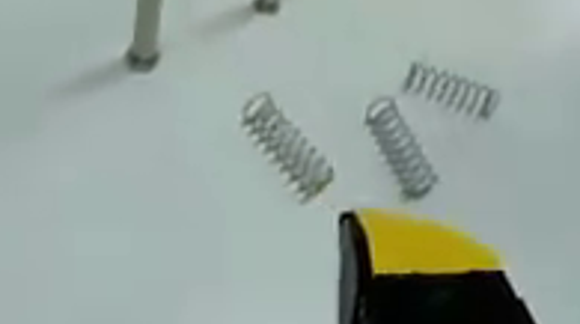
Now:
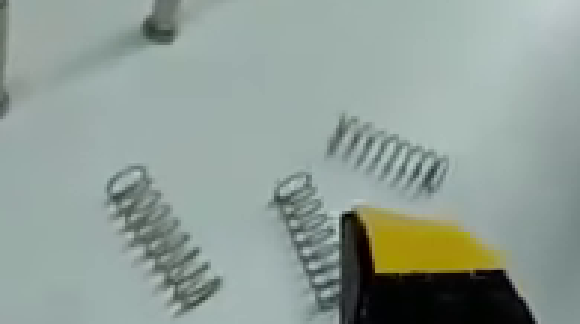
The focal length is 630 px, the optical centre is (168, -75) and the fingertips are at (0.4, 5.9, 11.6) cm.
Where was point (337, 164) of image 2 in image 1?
[411, 97]
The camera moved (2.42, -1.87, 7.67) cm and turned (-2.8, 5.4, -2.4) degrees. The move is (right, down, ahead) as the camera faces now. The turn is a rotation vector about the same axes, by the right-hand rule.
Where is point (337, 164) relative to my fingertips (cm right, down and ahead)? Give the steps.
Match in image 1: (411, 97)
Lens distortion: noticeable, but triangulation still works here
Corrected for the turn = (411, 97) rotated by (2.8, -5.4, 2.4) degrees = (336, 68)
Parallax in y = 68 - 164 = -96 px
Pixels from centre = 68 - (-75) = 143 px
Depth = (focal length * move down - pixels from centre * move ahead) / parallax = (630 * (-1.87) - 143 * 7.67) / (-96) = (-1178.1 - 1096.81) / (-96) = -2274.91 / (-96) = 23.7 cm
Right of the camera ≈ 6.9 cm
Down from the camera ≈ 9.8 cm
From the fingertips = (right, down, depth) - fingertips = (6.9, 9.8, 23.7) - (0.4, 5.9, 11.6) = (6.5, 3.9, 12.1) cm
Would closing now pinch that exact spot? no
